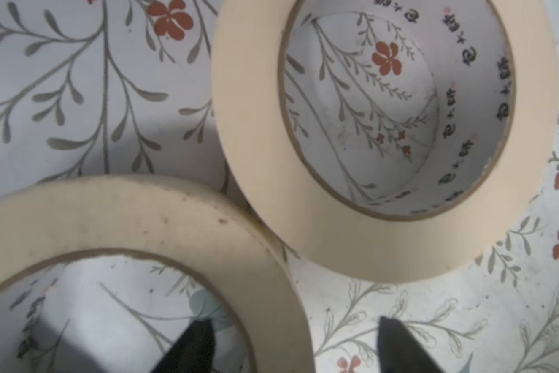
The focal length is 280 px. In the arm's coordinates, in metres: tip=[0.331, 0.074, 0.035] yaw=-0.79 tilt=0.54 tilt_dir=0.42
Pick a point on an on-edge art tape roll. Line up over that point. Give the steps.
On-edge art tape roll: at (386, 80)
Where the gripper would land: (291, 332)
Gap right in the picture: about 0.047 m
Gap up in the picture: about 0.089 m
Picture right, in the arm's axes = (cos(yaw), sin(yaw)) = (cos(-0.79), sin(-0.79)) = (0.704, -0.710)
Picture up, in the arm's axes = (-sin(yaw), cos(yaw)) = (0.710, 0.704)
Move = gap right * picture right + gap up * picture up = 0.047 * (0.704, -0.710) + 0.089 * (0.710, 0.704) = (0.096, 0.029) m
Target = tip + move = (0.331, 0.074) + (0.096, 0.029) = (0.427, 0.103) m
Length of the move = sqrt(0.096^2 + 0.029^2) = 0.100 m
Lined up before the move (within 0.02 m)? 0.100 >= 0.02, so no
